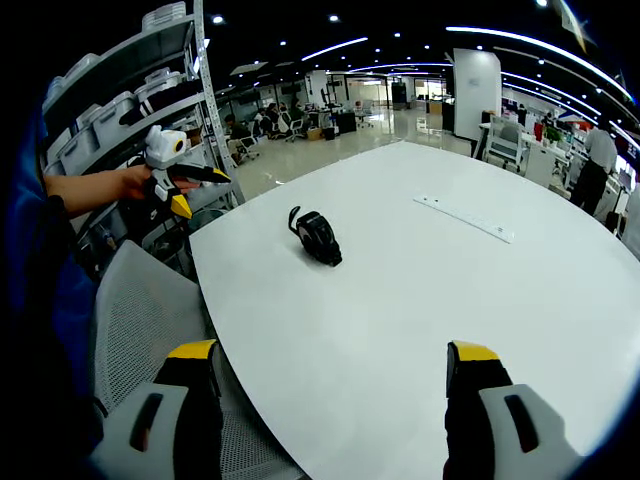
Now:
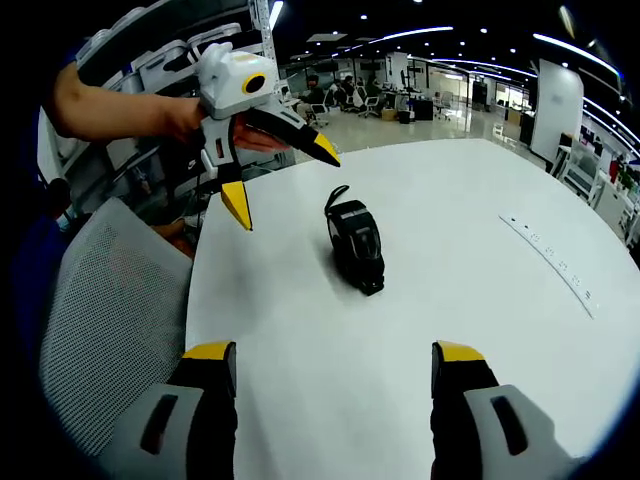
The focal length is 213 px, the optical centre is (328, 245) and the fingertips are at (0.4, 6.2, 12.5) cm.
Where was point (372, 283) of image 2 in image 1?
[334, 257]
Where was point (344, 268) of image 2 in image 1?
[315, 253]
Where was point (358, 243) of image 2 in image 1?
[321, 234]
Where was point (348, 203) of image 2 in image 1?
[308, 214]
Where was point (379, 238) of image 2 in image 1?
[331, 230]
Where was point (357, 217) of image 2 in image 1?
[316, 220]
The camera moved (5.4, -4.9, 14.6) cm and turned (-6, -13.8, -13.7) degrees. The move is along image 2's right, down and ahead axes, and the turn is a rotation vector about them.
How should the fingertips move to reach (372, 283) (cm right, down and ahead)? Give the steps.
Same point in image 1: (334, 257)
Lens distortion: small
Corrected for the turn = (334, 257) rotated by (6, 13.8, 13.7) degrees = (386, 242)
Disparity in y = 242 - 283 = -41 px
Pixels from centre = 242 - 245 = -3 px
Depth = (focal length * move down - pixels from centre * move ahead) / disparity = (213 * (-4.9) - (-3) * 14.6) / (-41) = (-1043.7 - (-43.8)) / (-41) = -999.9 / (-41) = 24.4 cm
Right of the camera = (x - centre x) * depth / focal length = (372 - 328) * 24.4 / 213 = 5.0 cm
Down from the camera = (y - centre y) * depth / focal length = (283 - 245) * 24.4 / 213 = 4.4 cm
From the fingertips = (right, down, depth) - fingertips = (5.0, 4.4, 24.4) - (0.4, 6.2, 12.5) = (4.6, -1.8, 11.9) cm
If I closed now, would that point be between the fingertips? no
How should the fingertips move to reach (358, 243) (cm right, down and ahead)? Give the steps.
Same point in image 1: (321, 234)
Lens distortion: small
Corrected for the turn = (321, 234) rotated by (6, 13.8, 13.7) degrees = (378, 216)
Disparity in y = 216 - 243 = -27 px
Pixels from centre = 216 - 245 = -29 px
Depth = (focal length * move down - pixels from centre * move ahead) / disparity = (213 * (-4.9) - (-29) * 14.6) / (-27) = (-1043.7 - (-423.4)) / (-27) = -620.3 / (-27) = 23.0 cm
Right of the camera = (x - centre x) * depth / focal length = (358 - 328) * 23.0 / 213 = 3.2 cm
Down from the camera = (y - centre y) * depth / focal length = (243 - 245) * 23.0 / 213 = -0.2 cm
From the fingertips = (right, down, depth) - fingertips = (3.2, -0.2, 23.0) - (0.4, 6.2, 12.5) = (2.8, -6.4, 10.5) cm
If I closed now, would that point be between the fingertips? no
